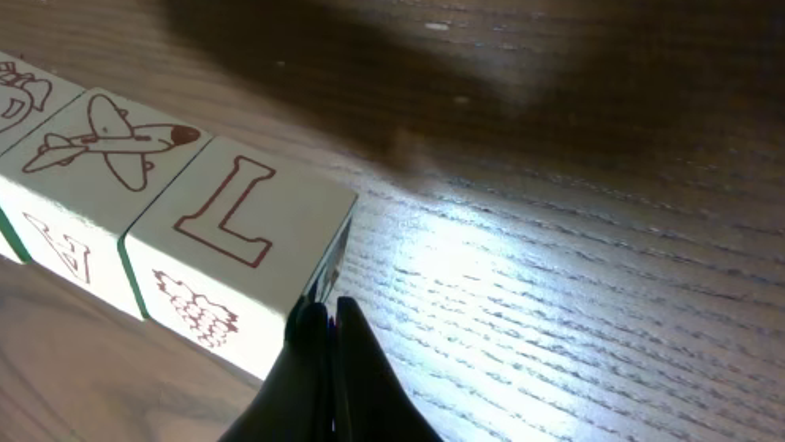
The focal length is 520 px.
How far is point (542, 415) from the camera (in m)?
0.125
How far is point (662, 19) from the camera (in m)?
0.098
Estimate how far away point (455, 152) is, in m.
0.123
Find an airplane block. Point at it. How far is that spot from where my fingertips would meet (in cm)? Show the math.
Where the fingertips would meet: pixel (316, 343), depth ≈ 9.5 cm
Airplane block: pixel (89, 170), depth ≈ 9.2 cm
Forward = object depth − fingertip depth = 9.2 − 9.5 = -0.3 cm
Right of the fingertips ≈ -4.1 cm
Down from the fingertips ≈ -3.2 cm
Distance = √(forward² + right² + down²) = √((-0.3)² + (-4.1)² + (-3.2)²) = 5.2 cm
